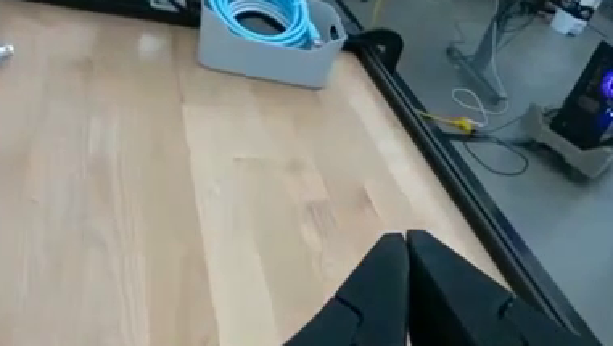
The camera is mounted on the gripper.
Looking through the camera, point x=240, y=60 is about 69.6 cm away.
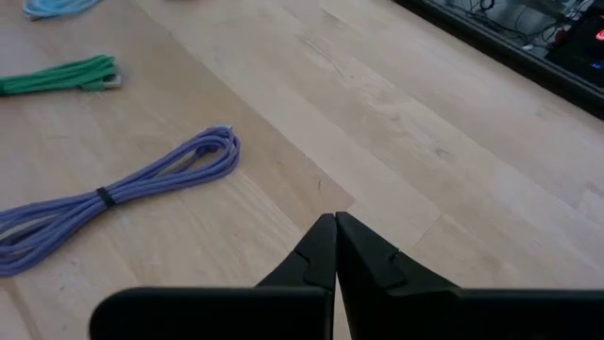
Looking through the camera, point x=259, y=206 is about 21.4 cm away.
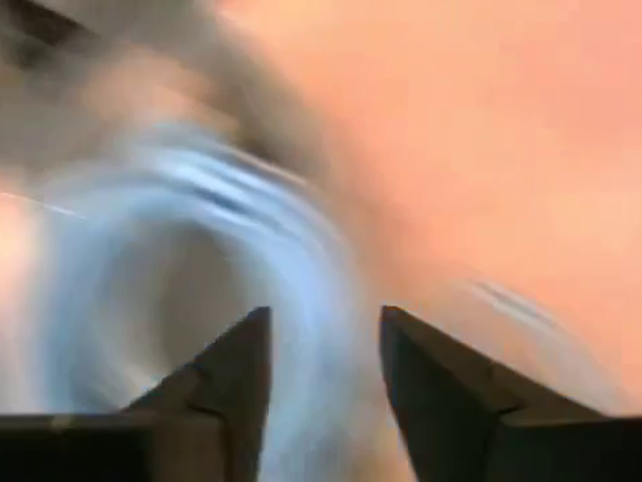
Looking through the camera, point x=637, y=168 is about 17.6 cm away.
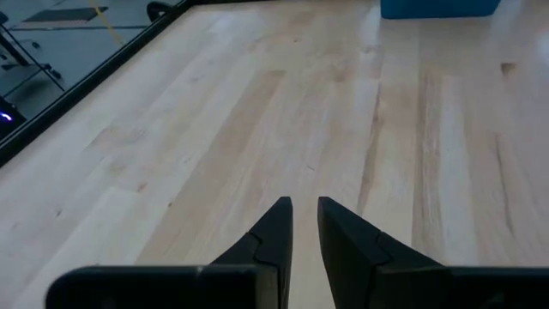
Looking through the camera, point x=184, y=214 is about 28.7 cm away.
